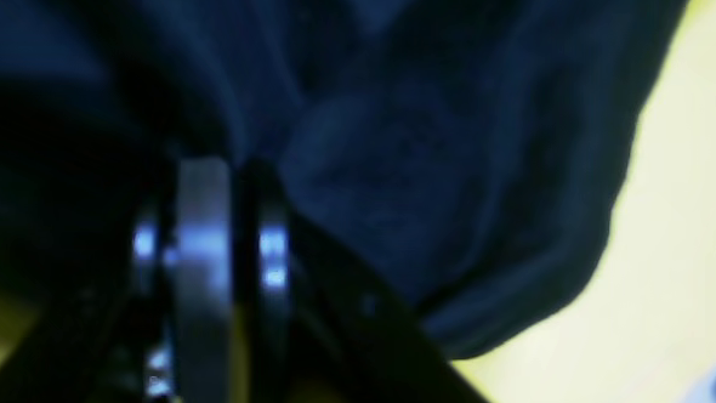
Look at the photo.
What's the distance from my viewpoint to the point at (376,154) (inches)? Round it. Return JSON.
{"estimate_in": 6}
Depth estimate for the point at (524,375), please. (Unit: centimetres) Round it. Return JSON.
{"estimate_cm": 25}
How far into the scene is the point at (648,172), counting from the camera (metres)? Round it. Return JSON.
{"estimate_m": 0.25}
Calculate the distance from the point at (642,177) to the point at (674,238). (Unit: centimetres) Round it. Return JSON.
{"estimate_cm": 4}
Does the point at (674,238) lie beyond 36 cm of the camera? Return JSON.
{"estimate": false}
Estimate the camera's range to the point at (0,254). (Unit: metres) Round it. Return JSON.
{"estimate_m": 0.12}
